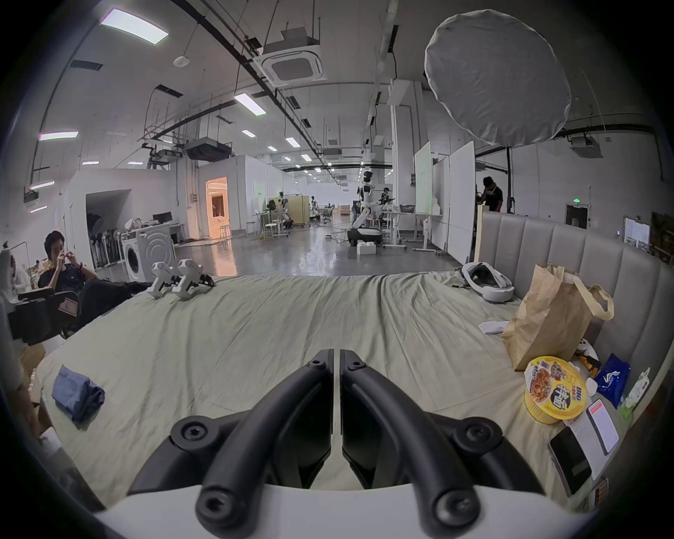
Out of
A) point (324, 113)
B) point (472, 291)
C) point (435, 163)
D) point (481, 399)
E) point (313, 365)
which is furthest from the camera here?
point (324, 113)

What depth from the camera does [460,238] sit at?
2565 mm

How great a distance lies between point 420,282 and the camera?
2.868 ft

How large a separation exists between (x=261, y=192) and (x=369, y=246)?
5256mm

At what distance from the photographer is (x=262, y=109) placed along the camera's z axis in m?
3.510

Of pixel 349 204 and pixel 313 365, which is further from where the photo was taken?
pixel 349 204

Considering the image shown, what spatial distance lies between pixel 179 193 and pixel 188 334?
749.7 centimetres

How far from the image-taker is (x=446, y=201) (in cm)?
304.8

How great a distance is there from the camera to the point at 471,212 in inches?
84.78

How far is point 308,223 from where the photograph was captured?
22.051ft

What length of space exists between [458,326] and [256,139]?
8004mm

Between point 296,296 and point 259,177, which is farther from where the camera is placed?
point 259,177

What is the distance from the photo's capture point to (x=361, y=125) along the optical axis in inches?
233.04

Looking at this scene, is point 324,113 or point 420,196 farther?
point 324,113

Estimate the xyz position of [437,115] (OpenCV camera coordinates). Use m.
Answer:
(3.296, -5.088, 4.742)

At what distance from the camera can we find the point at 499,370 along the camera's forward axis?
1.097 ft

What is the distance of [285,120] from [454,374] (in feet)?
24.759

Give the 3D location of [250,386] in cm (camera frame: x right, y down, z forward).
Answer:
(-18.3, 24.6, 35.1)

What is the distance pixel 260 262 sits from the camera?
3.389 metres

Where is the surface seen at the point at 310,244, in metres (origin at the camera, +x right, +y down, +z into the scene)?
(-0.598, -0.588, 4.512)

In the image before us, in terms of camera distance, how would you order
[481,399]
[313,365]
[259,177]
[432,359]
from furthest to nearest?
[259,177], [432,359], [481,399], [313,365]

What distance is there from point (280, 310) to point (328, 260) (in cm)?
258.4

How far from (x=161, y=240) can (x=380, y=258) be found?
3245mm
